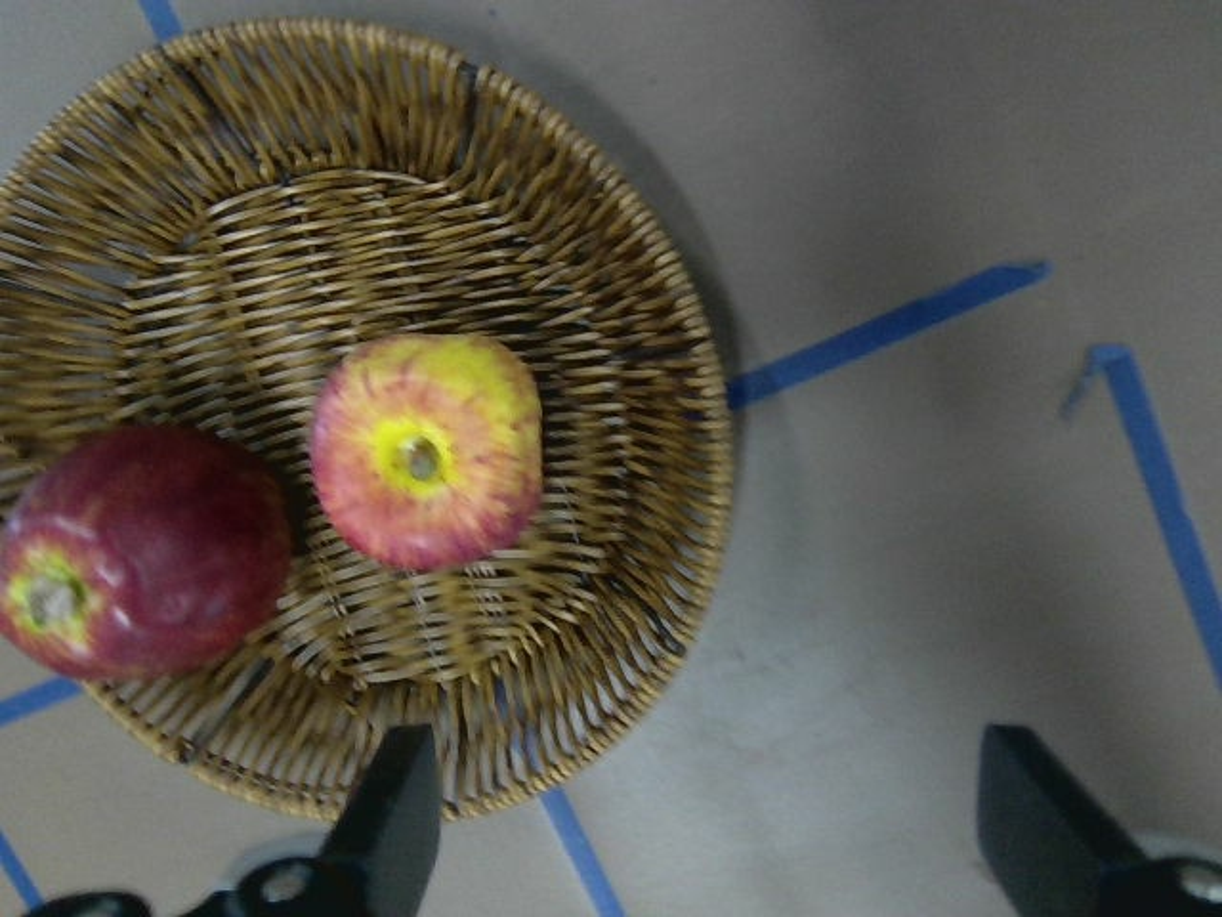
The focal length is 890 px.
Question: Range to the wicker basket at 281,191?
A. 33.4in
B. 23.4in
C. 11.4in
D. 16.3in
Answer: C. 11.4in

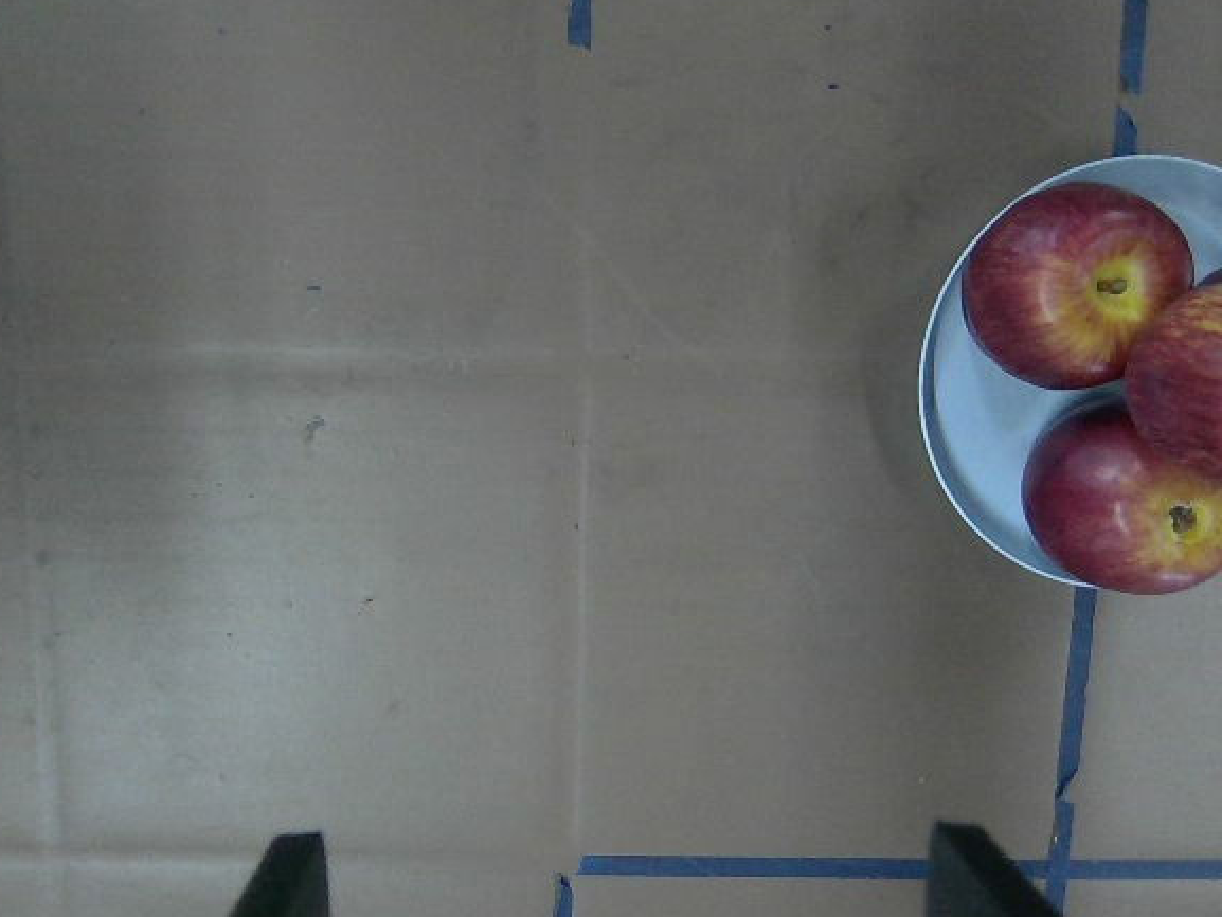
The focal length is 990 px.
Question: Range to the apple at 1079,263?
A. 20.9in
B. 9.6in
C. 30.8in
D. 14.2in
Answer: D. 14.2in

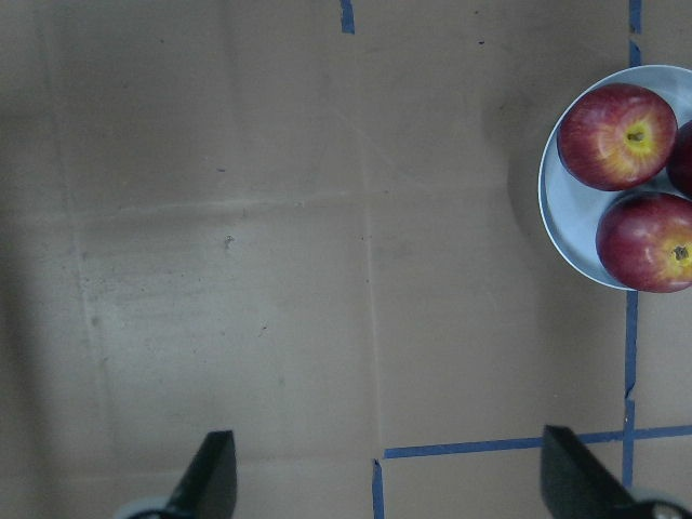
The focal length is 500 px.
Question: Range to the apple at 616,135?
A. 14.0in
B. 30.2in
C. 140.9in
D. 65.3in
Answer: A. 14.0in

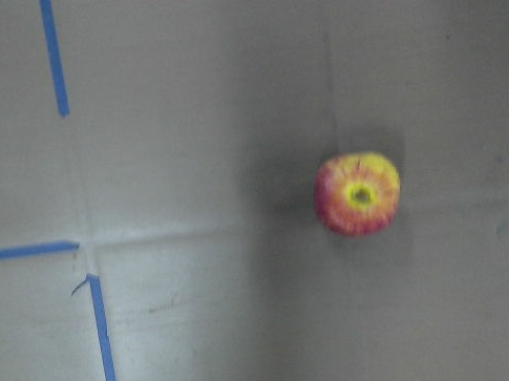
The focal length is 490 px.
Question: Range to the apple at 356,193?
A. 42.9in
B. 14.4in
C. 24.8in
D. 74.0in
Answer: B. 14.4in

